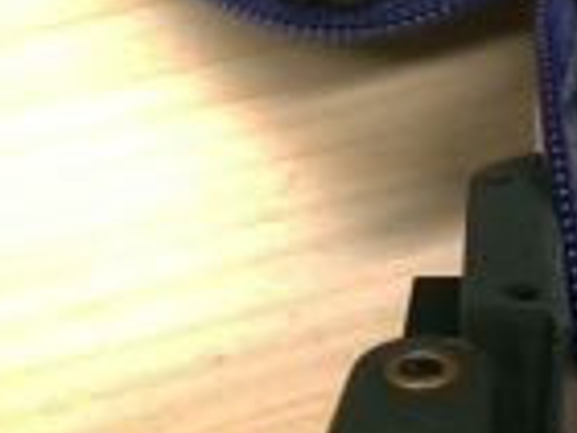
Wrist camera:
Prompt: Quick sanity check: the blue zipper strip at (554, 84) more than 5 cm out from the camera?
A) Yes
B) No
Response: A) Yes

Prompt: Determine the distance from the blue zipper strip at (554, 84) to the point at (426, 2).
Response: 2 cm.

Prompt: What is the distance between the camera and the point at (187, 18)?
A) 7 cm
B) 15 cm
Response: B) 15 cm

Prompt: How far does the camera sit from the point at (426, 2)?
A) 11 cm
B) 17 cm
Response: A) 11 cm

Prompt: I want to know how far the point at (6, 125) is from the camera.
A) 14 cm
B) 31 cm
Response: A) 14 cm

Prompt: How far away does the point at (451, 105) sit from the point where this was shot?
A) 47 cm
B) 25 cm
C) 13 cm
Response: C) 13 cm

